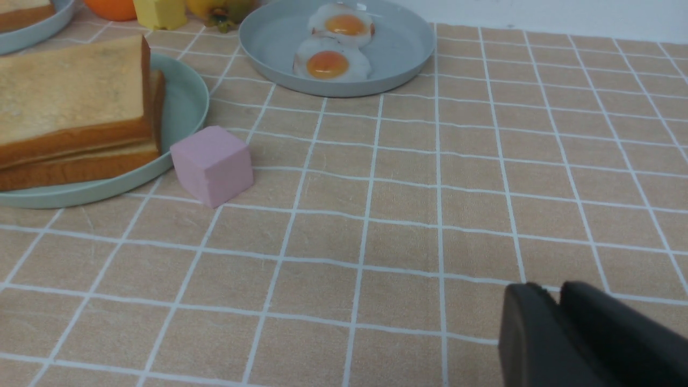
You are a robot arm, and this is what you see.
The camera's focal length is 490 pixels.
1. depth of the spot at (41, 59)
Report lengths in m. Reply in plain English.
In this image, the depth of the spot at (41, 59) is roughly 0.353 m.
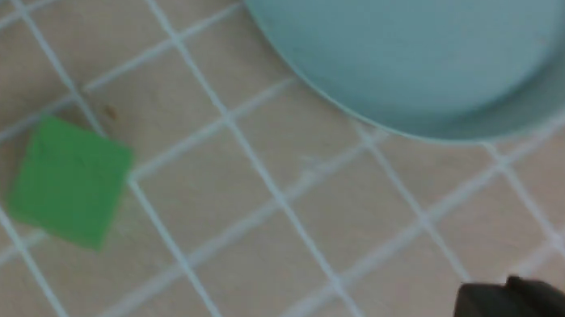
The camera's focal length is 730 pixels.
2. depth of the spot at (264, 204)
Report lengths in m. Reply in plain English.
In this image, the depth of the spot at (264, 204) is roughly 0.301 m.
